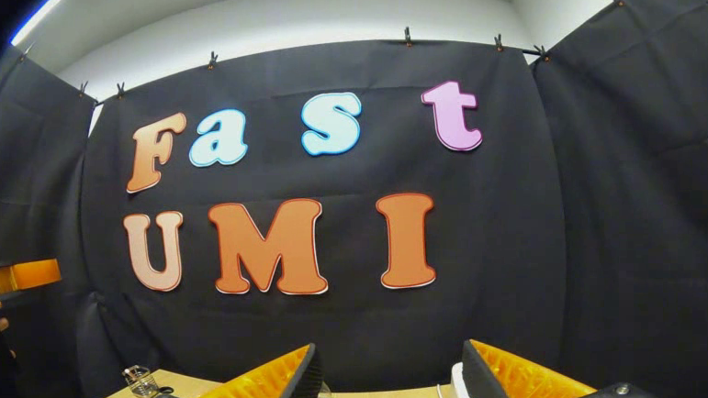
The spot at pixel column 298, row 283 or the spot at pixel column 533, row 68: which one is nearer the camera? The spot at pixel column 298, row 283
Distance of the spot at pixel column 260, row 29 from camera < 200 centimetres? Yes
The spot at pixel column 301, row 205 — depth? 86.3 centimetres
How far back from the lens is the spot at pixel column 464, row 217? 85.0 centimetres
What is the depth value of the spot at pixel column 386, row 133? 90.8 centimetres
How far is the spot at pixel column 635, row 275 from me, looking through this camera? 51.5 centimetres
